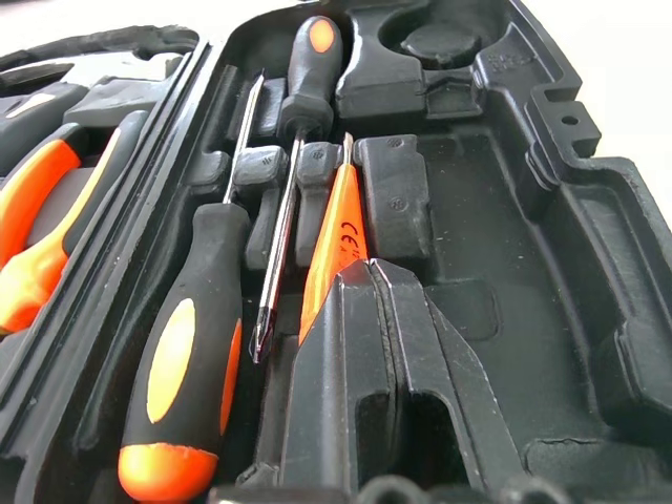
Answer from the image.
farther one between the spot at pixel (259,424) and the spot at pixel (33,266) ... The spot at pixel (33,266)
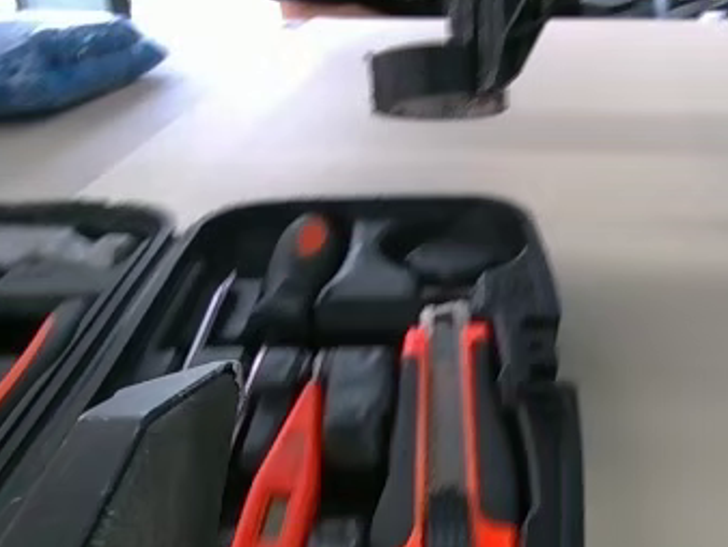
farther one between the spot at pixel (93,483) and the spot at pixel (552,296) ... The spot at pixel (552,296)
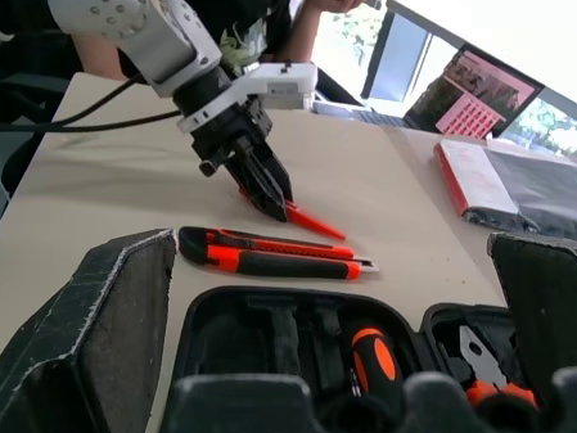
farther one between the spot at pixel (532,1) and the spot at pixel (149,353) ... The spot at pixel (532,1)
